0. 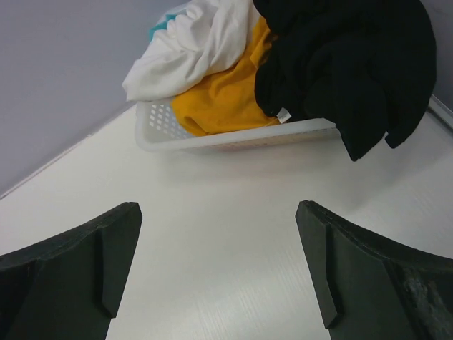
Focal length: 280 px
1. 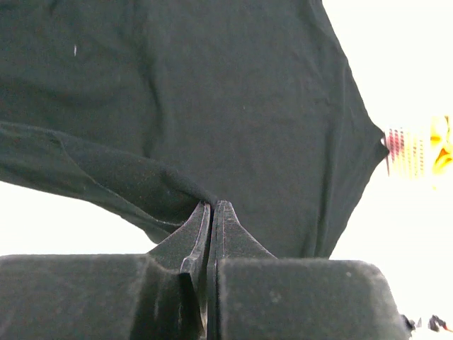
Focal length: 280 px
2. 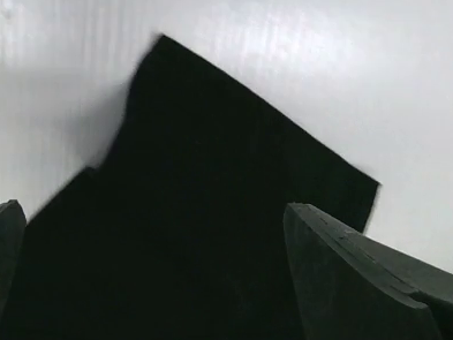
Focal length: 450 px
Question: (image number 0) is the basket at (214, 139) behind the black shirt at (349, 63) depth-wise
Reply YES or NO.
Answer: YES

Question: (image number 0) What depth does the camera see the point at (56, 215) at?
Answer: 0.550m

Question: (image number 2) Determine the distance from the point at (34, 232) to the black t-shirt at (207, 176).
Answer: 0.097m

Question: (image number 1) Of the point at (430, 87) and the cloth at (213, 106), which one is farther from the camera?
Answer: the point at (430, 87)

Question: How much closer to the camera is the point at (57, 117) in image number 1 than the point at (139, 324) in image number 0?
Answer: 0.157m

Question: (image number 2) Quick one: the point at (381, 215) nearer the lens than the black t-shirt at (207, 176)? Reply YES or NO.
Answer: NO

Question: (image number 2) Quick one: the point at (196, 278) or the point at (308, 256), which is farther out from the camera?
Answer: the point at (196, 278)

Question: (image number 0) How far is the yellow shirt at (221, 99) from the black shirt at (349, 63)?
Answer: 0.163m

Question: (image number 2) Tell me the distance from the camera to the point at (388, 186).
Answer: 0.294m

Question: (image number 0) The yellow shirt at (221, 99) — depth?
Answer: 0.360m

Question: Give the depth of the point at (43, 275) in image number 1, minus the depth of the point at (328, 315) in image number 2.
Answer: -0.082m

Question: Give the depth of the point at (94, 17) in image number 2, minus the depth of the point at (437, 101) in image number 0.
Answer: -0.154m

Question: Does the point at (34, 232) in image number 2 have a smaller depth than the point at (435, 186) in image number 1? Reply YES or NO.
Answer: YES

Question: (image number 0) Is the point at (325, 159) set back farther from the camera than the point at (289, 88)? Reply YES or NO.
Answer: YES

